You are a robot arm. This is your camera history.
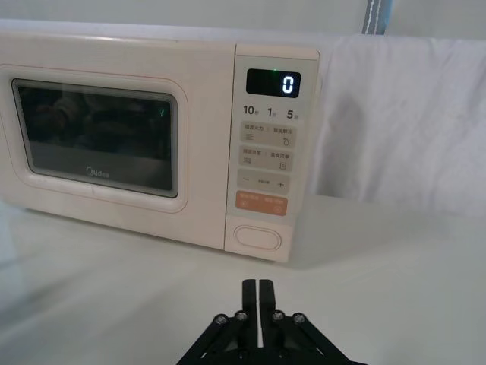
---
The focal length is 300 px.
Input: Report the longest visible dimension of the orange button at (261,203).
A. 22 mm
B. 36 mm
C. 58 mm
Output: C. 58 mm
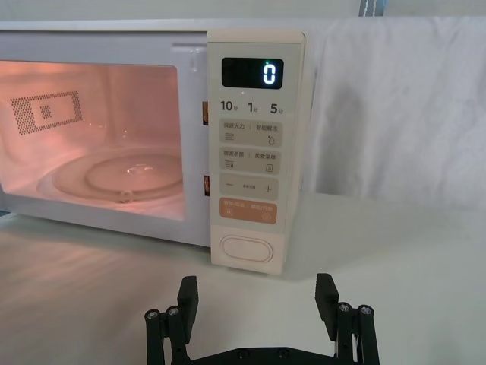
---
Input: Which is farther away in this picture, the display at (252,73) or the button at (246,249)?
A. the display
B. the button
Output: B. the button
